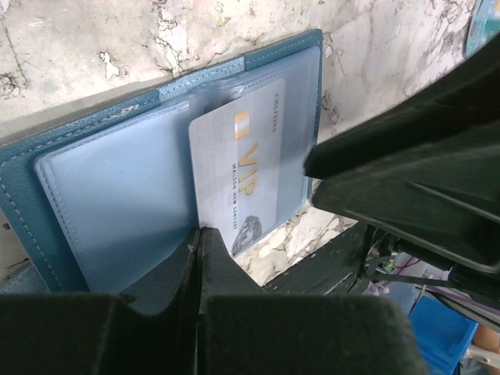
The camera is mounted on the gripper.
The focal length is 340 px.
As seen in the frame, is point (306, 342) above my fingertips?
No.
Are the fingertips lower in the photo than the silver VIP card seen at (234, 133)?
Yes.
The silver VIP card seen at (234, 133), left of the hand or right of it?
Hmm, right.
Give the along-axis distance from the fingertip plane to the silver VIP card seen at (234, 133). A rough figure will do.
Around 3 cm forward.
